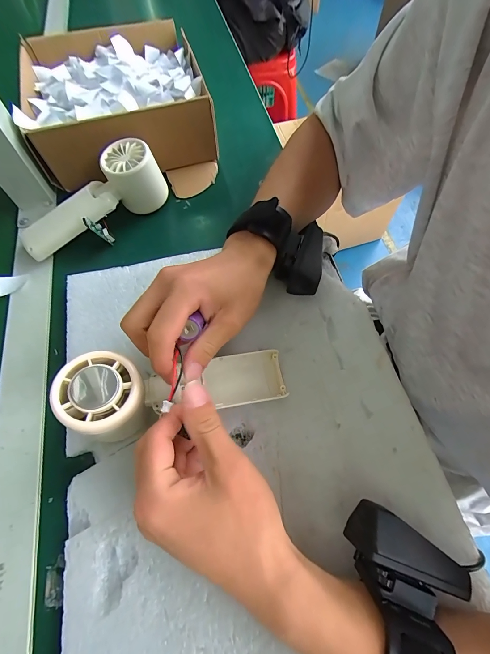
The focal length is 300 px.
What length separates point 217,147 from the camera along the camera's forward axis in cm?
39.2

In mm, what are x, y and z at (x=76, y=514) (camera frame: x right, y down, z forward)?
(-122, 137, 210)

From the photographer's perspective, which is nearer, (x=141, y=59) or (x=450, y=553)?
(x=450, y=553)

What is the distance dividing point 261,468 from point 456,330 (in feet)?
0.629

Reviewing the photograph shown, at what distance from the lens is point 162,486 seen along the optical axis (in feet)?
0.511

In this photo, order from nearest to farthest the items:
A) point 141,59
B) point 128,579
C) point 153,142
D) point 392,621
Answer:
point 392,621 < point 128,579 < point 153,142 < point 141,59

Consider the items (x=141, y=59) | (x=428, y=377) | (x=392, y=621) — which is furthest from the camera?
(x=141, y=59)

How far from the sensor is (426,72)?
0.721ft

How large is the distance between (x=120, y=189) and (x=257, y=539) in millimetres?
346

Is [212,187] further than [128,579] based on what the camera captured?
Yes

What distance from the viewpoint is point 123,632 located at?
177mm

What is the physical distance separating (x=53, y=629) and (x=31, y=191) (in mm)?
407

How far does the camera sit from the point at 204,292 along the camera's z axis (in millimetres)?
206

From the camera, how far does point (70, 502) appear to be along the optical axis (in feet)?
0.702

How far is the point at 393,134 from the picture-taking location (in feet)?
0.890

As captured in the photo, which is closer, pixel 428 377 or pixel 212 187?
pixel 428 377

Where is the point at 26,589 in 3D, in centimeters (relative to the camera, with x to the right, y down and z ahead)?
(-15.2, 18.4, 20.0)

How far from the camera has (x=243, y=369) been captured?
0.254 m

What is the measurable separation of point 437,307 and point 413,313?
22 millimetres

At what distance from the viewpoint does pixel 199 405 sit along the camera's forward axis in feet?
0.563

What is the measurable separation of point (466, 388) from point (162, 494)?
240 millimetres

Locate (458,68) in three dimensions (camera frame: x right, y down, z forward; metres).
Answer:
(0.141, -0.168, 0.201)

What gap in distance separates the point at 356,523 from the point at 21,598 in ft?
0.764
